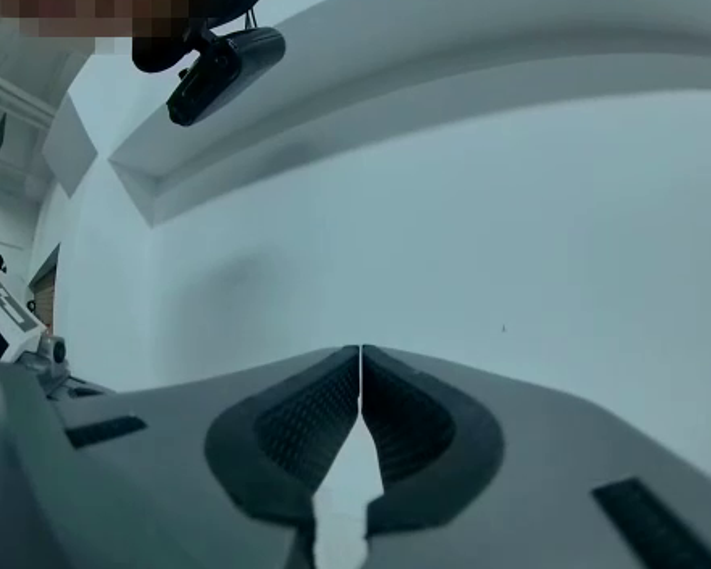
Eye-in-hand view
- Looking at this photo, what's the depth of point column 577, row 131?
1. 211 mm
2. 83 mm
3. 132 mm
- 1. 211 mm
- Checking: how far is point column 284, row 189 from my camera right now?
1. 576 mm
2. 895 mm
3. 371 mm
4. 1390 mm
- 3. 371 mm
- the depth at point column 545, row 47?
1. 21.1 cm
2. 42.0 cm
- 1. 21.1 cm
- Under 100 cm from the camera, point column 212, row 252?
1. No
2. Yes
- 2. Yes
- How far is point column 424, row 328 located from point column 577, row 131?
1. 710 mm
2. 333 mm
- 2. 333 mm
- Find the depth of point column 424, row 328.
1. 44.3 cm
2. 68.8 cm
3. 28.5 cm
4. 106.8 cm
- 3. 28.5 cm
